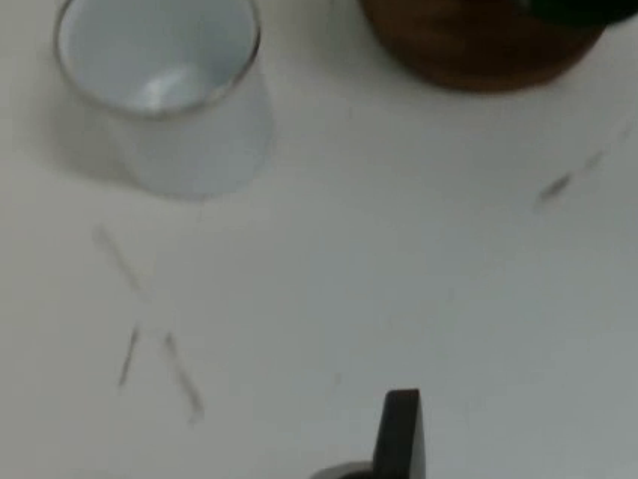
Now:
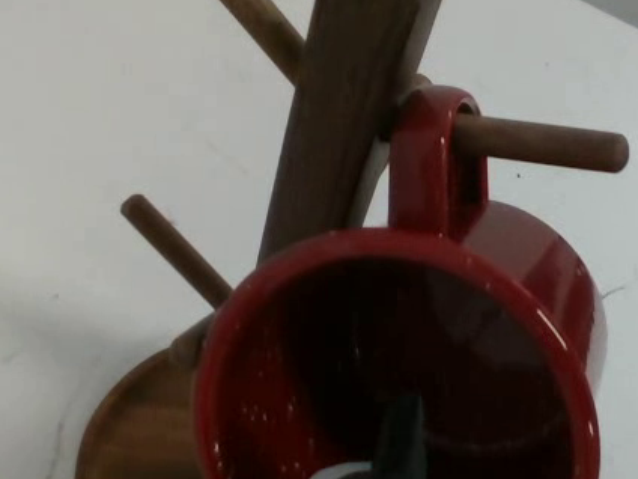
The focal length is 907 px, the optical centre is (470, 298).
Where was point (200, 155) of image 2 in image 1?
out of view
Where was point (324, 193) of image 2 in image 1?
out of view
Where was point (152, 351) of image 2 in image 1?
out of view
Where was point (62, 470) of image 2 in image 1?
out of view
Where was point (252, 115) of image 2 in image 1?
out of view
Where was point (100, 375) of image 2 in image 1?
out of view
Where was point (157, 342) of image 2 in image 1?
out of view
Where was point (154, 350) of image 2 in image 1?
out of view
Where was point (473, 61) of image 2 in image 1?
out of view
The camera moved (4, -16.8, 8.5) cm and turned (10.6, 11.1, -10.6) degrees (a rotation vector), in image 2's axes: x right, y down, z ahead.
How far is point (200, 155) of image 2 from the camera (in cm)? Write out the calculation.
Match in image 1: out of view, so can't triangulate
Depth ≈ 52.0 cm
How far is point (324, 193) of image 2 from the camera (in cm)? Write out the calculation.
Match in image 1: out of view, so can't triangulate
Depth ≈ 25.3 cm
